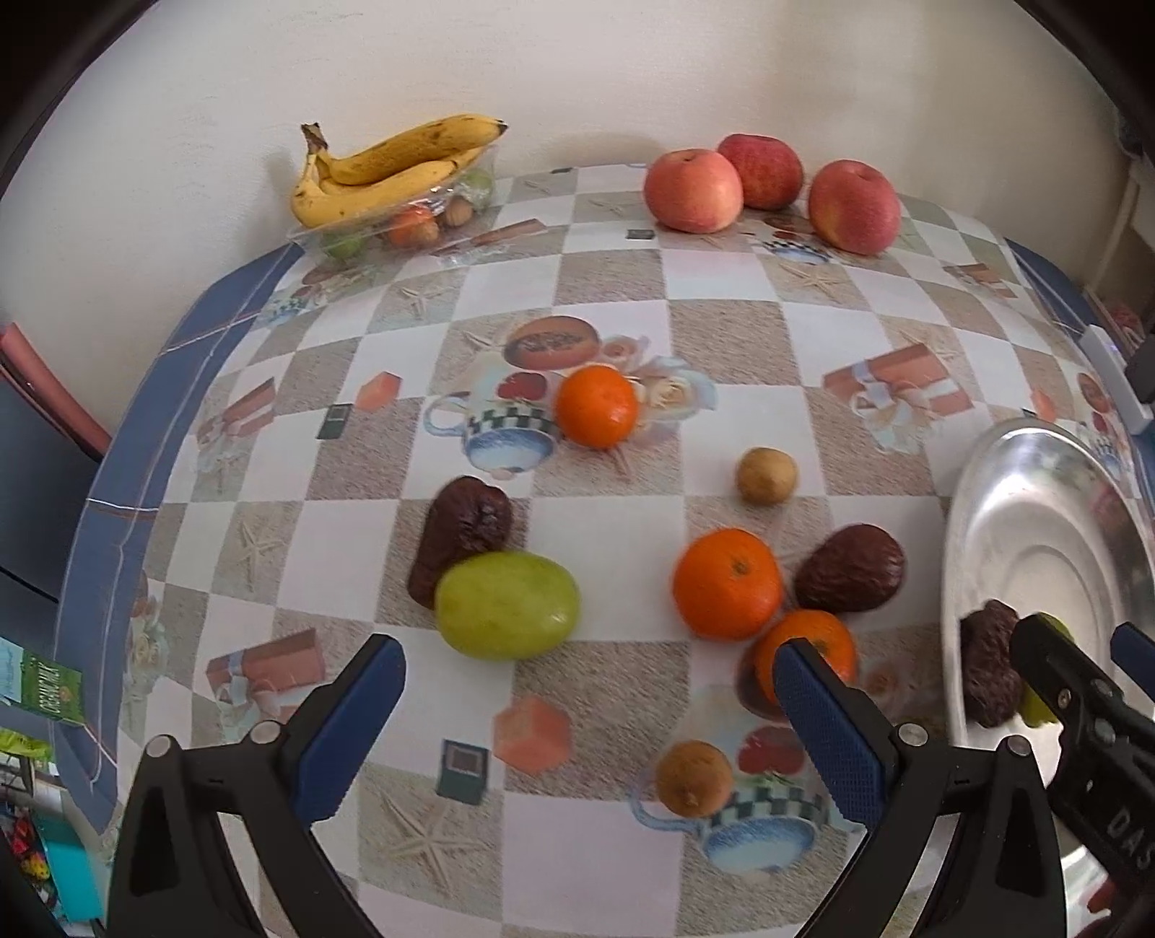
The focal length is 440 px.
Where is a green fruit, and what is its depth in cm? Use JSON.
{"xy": [503, 604], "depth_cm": 14.4}
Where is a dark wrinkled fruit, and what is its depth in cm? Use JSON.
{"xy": [856, 568], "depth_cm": 14.0}
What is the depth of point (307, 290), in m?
0.334
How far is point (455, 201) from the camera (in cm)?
29.9
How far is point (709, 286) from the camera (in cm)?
24.3
